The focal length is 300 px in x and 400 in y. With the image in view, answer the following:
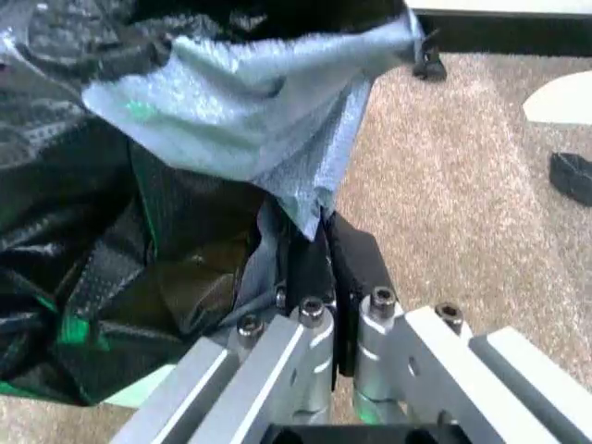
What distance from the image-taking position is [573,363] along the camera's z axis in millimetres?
307

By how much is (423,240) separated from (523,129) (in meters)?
0.226

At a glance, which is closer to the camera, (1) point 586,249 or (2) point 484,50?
(1) point 586,249

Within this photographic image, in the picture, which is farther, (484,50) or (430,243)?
(484,50)

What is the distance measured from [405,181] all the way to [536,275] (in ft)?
0.550

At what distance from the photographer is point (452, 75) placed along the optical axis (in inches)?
18.74

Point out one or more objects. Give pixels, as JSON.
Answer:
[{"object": "garbage bag", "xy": [185, 185]}]

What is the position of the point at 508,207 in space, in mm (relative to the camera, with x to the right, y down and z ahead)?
(276, -15, 382)

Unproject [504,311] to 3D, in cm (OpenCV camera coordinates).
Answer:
(23.5, 7.3, 32.9)

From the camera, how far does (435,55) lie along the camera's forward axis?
1.511ft

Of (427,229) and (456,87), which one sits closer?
(427,229)

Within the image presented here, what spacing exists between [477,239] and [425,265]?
0.076 meters

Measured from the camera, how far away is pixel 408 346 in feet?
0.254

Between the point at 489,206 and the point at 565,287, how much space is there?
0.102 metres

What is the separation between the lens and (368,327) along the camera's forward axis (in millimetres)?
87

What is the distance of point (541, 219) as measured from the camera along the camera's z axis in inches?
14.73

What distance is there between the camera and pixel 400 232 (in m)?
0.366

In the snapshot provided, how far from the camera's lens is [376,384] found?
90mm
